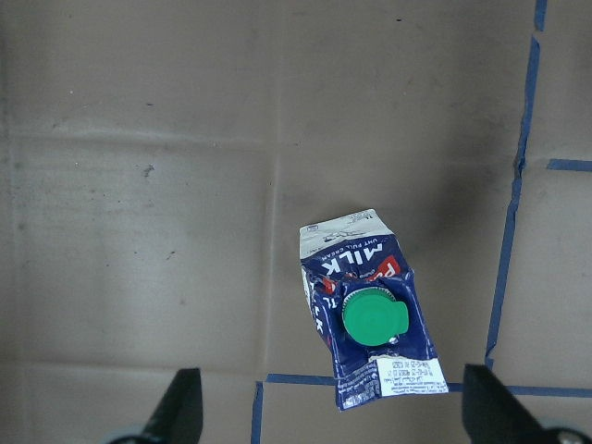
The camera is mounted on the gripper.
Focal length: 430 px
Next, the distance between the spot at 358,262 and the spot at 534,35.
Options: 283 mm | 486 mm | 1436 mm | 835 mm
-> 283 mm
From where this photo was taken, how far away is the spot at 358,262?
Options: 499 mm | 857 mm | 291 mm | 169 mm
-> 291 mm
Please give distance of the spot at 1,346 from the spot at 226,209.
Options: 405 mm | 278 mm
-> 278 mm
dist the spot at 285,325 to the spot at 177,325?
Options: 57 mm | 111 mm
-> 111 mm
